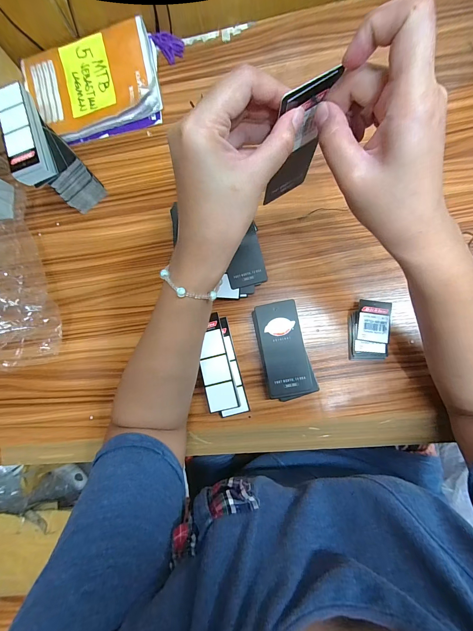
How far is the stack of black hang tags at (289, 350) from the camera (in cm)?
34.7
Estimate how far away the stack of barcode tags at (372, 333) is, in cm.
34.2
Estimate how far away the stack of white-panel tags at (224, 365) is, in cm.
35.6
